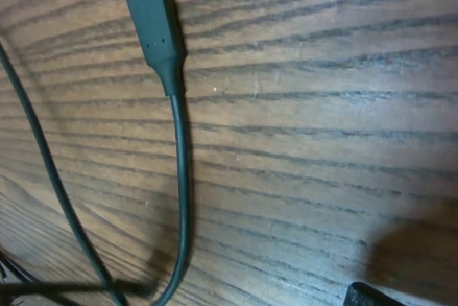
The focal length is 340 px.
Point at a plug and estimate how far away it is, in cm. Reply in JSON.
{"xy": [152, 7], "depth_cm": 10.9}
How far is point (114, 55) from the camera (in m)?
0.14
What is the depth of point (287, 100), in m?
0.10
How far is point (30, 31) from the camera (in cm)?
16.3
